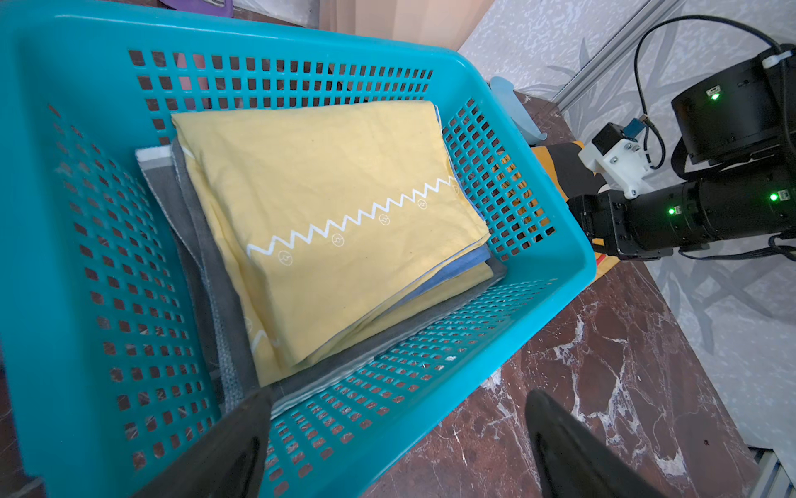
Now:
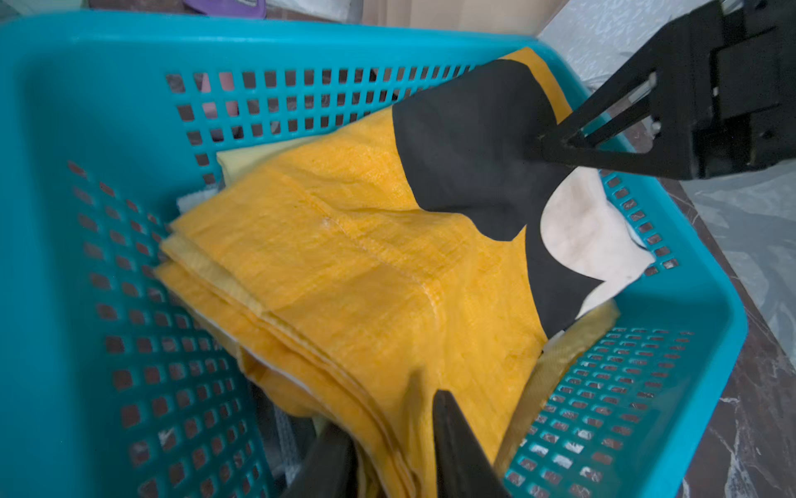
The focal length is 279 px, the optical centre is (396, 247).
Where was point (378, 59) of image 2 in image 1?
[322, 53]
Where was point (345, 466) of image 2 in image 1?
on the gripper
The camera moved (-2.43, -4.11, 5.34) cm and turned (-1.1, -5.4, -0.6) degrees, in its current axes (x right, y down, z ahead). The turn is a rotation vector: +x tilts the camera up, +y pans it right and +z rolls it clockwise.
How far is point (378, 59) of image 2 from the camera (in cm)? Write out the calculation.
Same point in image 1: (322, 53)
Lens distortion: small, but non-square pixels can throw off triangulation
Estimated depth ≈ 16.5 cm
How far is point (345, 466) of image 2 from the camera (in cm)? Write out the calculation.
Same point in image 1: it moves with the camera, so can't triangulate
Estimated depth ≈ 6.6 cm
